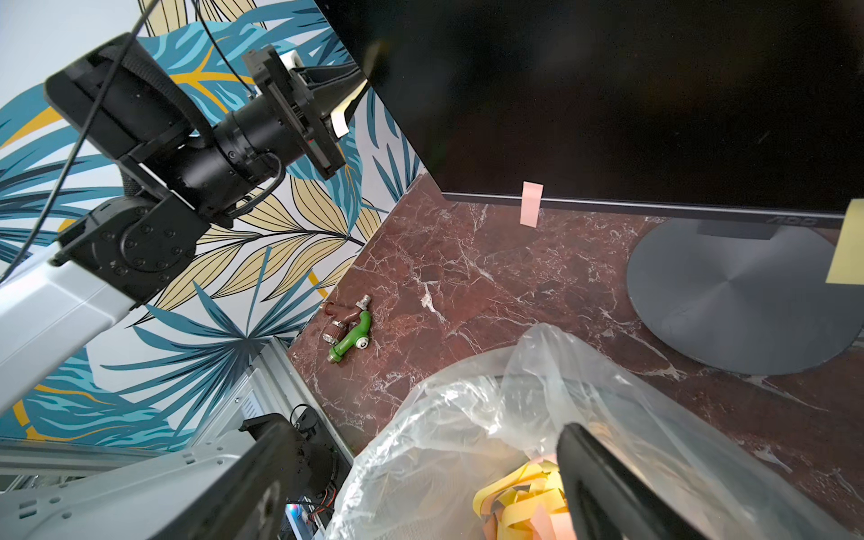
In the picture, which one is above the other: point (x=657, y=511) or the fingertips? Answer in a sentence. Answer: In the picture, the fingertips are above point (x=657, y=511).
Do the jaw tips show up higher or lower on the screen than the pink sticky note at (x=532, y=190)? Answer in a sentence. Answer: The jaw tips are lower in the photo.
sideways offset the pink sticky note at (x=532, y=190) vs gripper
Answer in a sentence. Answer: Measured sideways from the fingers, the position of the pink sticky note at (x=532, y=190) is 0.110 meters to the right.
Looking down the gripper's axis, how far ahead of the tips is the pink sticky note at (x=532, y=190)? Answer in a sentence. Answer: Looking down the gripper's axis, the fingertips are behind the pink sticky note at (x=532, y=190) by 0.254 meters.
